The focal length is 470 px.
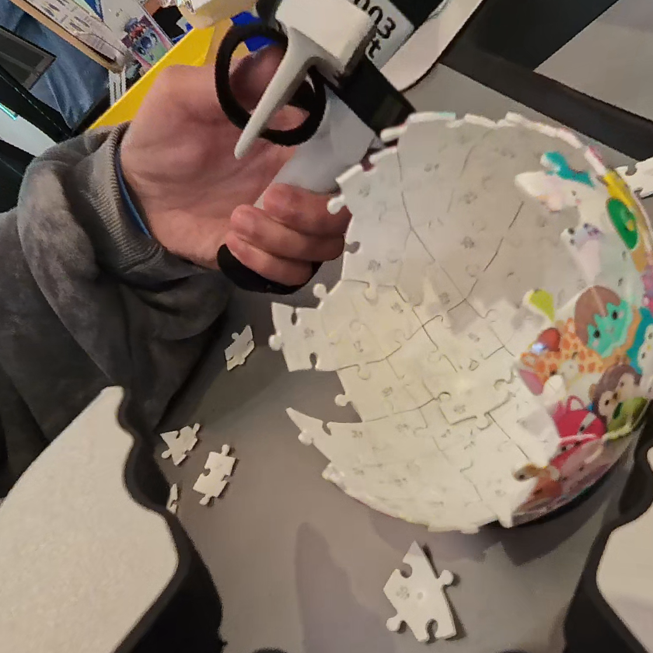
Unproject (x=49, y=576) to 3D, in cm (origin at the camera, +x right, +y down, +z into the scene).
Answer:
(-4.0, 3.7, 7.0)

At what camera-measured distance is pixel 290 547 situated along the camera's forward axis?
23.1cm

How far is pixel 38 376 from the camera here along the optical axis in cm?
33.5

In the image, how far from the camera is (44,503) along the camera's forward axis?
0.279ft

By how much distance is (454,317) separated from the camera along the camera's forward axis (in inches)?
6.38

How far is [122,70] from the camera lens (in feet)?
4.038

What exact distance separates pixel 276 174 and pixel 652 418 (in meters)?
0.208

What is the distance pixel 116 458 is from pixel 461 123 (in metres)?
0.122

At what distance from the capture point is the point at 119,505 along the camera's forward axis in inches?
3.25

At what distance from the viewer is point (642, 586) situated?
2.25 inches

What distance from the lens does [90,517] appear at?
0.081 meters

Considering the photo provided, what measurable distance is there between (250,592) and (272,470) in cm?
6.8

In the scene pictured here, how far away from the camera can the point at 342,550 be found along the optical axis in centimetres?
21.0

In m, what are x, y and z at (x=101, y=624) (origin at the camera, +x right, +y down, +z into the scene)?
(-0.030, 0.040, 0.062)

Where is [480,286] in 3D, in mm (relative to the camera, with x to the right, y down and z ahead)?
(57, -14, 170)

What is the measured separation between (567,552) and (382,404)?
8.7cm

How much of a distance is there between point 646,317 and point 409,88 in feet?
1.380
